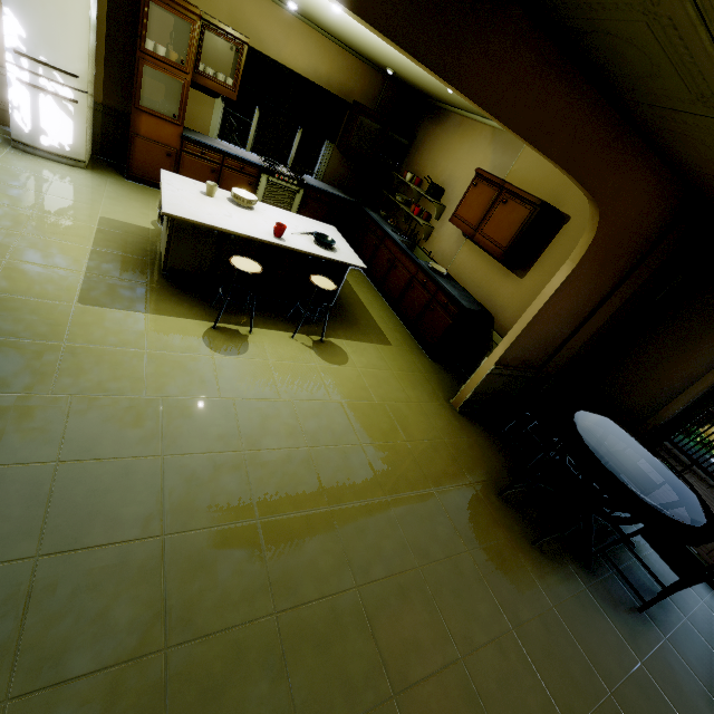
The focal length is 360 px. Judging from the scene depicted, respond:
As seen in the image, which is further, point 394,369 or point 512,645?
point 394,369

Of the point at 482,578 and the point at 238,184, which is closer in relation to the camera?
the point at 482,578

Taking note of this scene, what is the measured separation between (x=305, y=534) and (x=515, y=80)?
284 cm

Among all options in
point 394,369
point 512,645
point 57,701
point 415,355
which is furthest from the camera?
point 415,355

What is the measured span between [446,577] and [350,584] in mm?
727

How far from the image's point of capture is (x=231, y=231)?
3.29 metres

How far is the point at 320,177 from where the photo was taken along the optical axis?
6.72 m

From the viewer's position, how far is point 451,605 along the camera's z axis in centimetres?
227

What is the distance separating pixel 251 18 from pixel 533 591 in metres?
7.38

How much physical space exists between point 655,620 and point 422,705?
2.44 m

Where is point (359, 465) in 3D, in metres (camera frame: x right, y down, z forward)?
(0.02, 0.86, 2.84)

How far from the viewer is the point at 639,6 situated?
1275mm

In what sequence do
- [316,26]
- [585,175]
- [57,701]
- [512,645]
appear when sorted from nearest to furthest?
[57,701] < [512,645] < [585,175] < [316,26]

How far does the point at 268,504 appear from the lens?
7.41ft

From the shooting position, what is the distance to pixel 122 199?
4586 millimetres

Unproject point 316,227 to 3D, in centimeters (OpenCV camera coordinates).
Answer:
(-51, -164, 451)

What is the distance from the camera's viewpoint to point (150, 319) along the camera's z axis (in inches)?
122

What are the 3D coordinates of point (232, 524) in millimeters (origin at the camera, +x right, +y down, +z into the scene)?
(-721, 974, 2070)

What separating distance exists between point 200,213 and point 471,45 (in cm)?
253

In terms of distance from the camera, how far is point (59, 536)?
169 centimetres

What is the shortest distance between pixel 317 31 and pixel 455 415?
591cm

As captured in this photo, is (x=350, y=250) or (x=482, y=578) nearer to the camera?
(x=482, y=578)

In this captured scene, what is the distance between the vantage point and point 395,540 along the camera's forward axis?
2455mm
